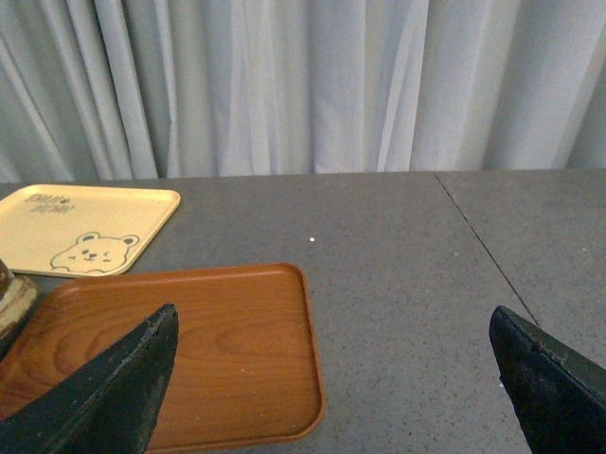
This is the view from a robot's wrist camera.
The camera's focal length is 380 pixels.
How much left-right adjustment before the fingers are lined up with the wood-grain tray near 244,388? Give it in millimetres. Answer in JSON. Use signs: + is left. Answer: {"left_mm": 62}
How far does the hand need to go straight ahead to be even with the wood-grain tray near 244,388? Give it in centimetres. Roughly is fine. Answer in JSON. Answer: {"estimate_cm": 15}
